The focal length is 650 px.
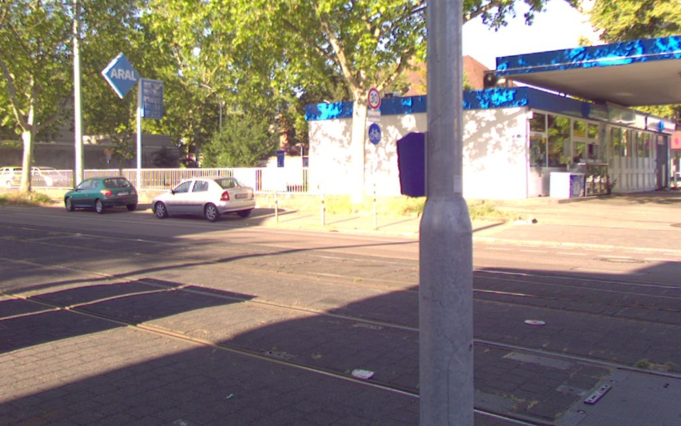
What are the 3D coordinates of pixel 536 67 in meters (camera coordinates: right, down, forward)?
(6.60, -4.86, 22.84)

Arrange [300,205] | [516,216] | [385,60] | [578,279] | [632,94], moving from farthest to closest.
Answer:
[632,94], [300,205], [385,60], [516,216], [578,279]

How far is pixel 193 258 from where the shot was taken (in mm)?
10390

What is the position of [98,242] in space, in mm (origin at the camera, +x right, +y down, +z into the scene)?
(-4821, 586, 12663)

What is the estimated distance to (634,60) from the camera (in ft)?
69.3

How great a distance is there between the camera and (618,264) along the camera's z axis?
1053 cm

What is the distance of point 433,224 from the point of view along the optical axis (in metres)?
18.3

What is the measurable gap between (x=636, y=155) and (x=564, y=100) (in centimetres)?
1230

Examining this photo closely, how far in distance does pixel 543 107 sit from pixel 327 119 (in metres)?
8.77

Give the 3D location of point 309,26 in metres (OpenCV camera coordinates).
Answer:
(-1.08, -6.32, 22.48)

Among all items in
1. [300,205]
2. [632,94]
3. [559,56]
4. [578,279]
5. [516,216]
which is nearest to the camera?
[578,279]

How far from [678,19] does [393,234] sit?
4288 centimetres

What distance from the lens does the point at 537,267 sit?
9.91 metres

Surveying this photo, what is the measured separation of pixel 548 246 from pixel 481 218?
404cm

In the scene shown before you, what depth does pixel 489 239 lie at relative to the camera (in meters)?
15.7

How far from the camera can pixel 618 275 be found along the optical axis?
355 inches

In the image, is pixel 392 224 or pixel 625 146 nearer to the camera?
pixel 392 224

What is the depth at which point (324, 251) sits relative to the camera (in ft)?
38.4

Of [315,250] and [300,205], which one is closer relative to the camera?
[315,250]

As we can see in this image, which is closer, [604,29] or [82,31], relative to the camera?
[82,31]

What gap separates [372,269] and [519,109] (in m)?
15.9

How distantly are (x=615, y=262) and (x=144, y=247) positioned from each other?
7.91 meters

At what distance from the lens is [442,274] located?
8958mm
